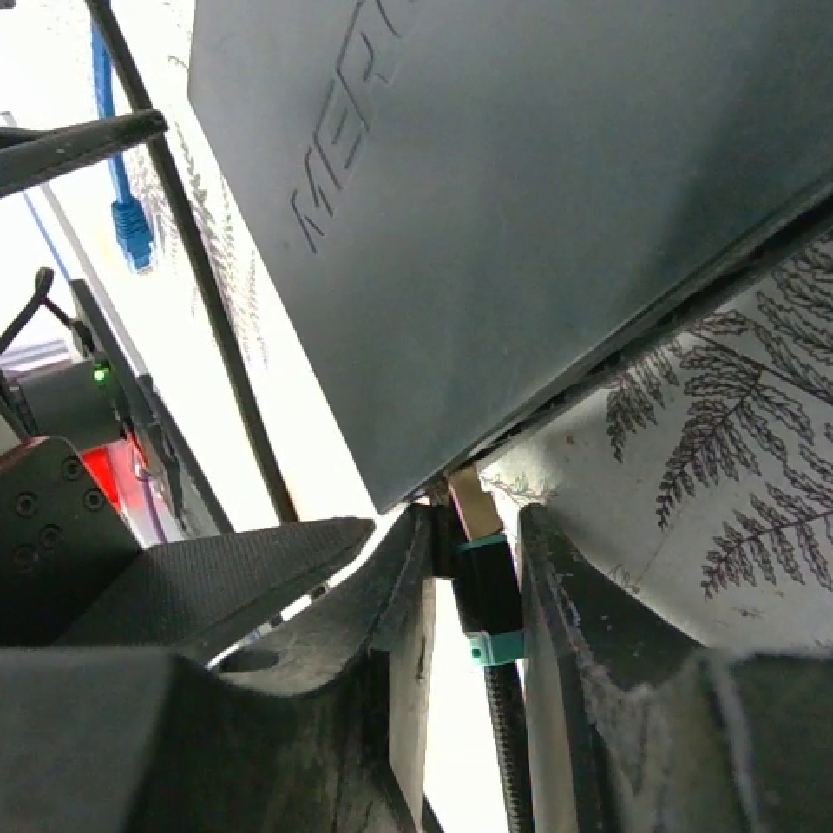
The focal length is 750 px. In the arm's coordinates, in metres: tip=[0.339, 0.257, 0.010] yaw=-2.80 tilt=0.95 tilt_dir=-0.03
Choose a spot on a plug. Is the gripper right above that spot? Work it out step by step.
Plug: pixel (490, 611)
Going straight down, the gripper lands at: (519, 497)
Error right in the image ≈ 0.019 m, ignoring height (the point only appears left of the landing spot because of the viewpoint)
Error up in the image ≈ -0.004 m
Image right, in the arm's axes = (cos(yaw), sin(yaw)) = (cos(-2.80), sin(-2.80)) = (-0.942, -0.335)
Image up, in the arm's axes = (-sin(yaw), cos(yaw)) = (0.335, -0.942)
Move = error right × image right + error up × image up = 0.019 × (-0.942, -0.335) + (-0.004) × (0.335, -0.942) = (-0.019, -0.003) m
Goal = tip + move = (0.339, 0.257) + (-0.019, -0.003) = (0.320, 0.254) m
Length of the move = √((-0.019)² + (-0.003)²) = 0.019 m
Lined up (within 0.02 m)? 0.019 < 0.02, so yes
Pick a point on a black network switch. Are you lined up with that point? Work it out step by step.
Black network switch: pixel (644, 191)
Going straight down, the gripper lands at: (519, 497)
Error right in the image ≈ 0.047 m
Error up in the image ≈ 0.077 m
Image right, in the arm's axes = (cos(yaw), sin(yaw)) = (cos(-2.80), sin(-2.80)) = (-0.942, -0.335)
Image up, in the arm's axes = (-sin(yaw), cos(yaw)) = (0.335, -0.942)
Move = error right × image right + error up × image up = 0.047 × (-0.942, -0.335) + 0.077 × (0.335, -0.942) = (-0.018, -0.088) m
Goal = tip + move = (0.339, 0.257) + (-0.018, -0.088) = (0.321, 0.169) m
Length of the move = √((-0.018)² + (-0.088)²) = 0.090 m
Lined up (within 0.02 m)? 0.090 ≥ 0.02, so no
